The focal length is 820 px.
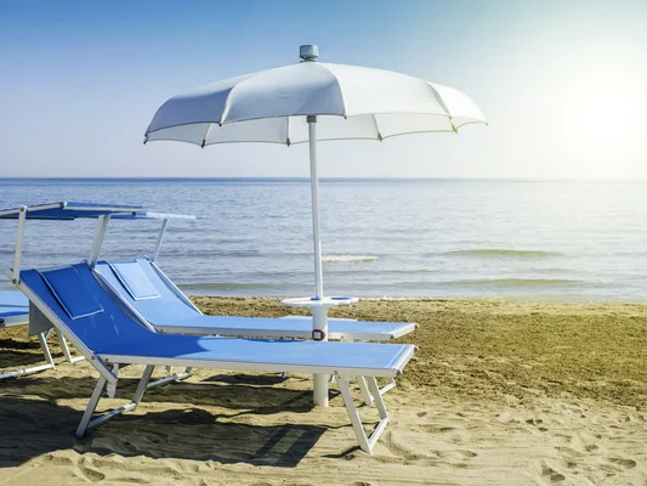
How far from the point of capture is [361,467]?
419 centimetres

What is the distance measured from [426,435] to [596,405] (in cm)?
141

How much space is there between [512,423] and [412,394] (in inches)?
37.8

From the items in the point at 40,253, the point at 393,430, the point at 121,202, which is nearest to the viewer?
the point at 393,430

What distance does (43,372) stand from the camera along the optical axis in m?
6.46

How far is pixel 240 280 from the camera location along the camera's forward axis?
606 inches

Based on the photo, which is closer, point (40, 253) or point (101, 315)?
point (101, 315)

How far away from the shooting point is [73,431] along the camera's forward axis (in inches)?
189

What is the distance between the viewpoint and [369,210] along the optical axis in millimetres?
42307

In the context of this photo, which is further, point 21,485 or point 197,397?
point 197,397

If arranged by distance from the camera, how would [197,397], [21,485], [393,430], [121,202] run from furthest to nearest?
[121,202]
[197,397]
[393,430]
[21,485]

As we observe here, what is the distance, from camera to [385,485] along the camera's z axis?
12.9ft

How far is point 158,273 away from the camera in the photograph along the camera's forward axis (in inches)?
263

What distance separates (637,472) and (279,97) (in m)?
2.75

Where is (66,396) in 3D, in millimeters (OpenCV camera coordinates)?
(-1768, 1055, 5674)

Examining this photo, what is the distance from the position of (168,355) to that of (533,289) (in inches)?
415

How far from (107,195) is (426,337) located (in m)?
60.7

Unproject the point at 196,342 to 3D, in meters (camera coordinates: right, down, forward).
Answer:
(-0.78, 0.61, 5.06)

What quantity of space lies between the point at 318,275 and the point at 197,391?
4.16 ft

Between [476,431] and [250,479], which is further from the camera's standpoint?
[476,431]

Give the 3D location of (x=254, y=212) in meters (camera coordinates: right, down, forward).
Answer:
(-3.37, -1.51, 40.10)

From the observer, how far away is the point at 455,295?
43.7 ft

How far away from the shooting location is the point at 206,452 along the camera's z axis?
444 cm
